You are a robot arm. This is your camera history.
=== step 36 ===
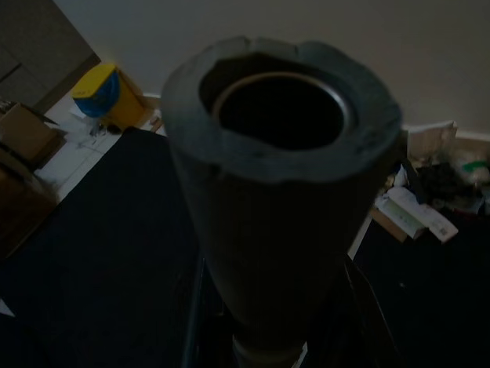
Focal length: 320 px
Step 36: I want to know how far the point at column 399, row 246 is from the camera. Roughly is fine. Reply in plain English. Looks like 26 inches.
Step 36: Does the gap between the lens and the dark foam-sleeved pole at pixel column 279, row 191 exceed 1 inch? yep
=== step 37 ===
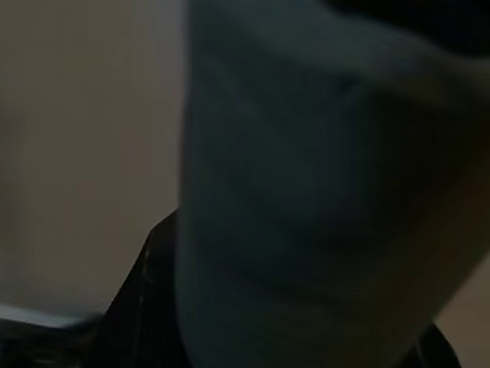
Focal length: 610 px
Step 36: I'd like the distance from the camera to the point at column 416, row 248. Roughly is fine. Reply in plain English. The point at column 416, row 248 sits about 26 inches away.
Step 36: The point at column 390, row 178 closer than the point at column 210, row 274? nope
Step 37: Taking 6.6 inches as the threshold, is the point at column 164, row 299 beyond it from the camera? nope
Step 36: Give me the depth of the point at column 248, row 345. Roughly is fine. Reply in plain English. Somewhere near 3 inches.
